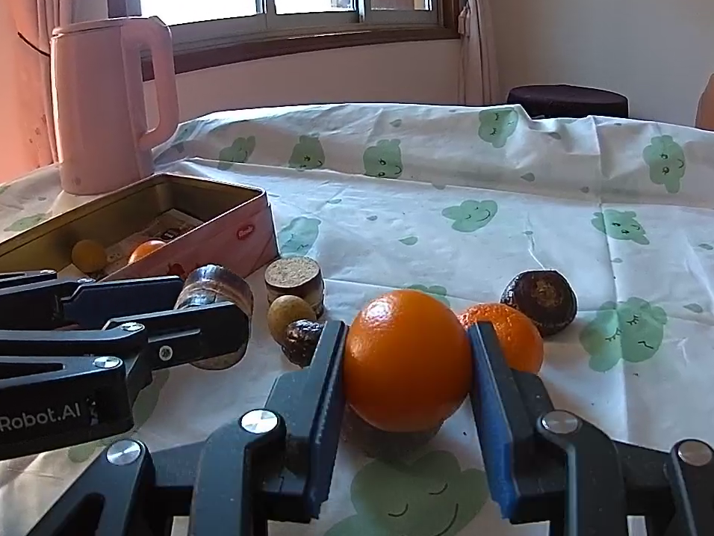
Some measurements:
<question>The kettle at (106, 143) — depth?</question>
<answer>18.8 inches</answer>
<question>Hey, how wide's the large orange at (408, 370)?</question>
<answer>1.2 inches</answer>
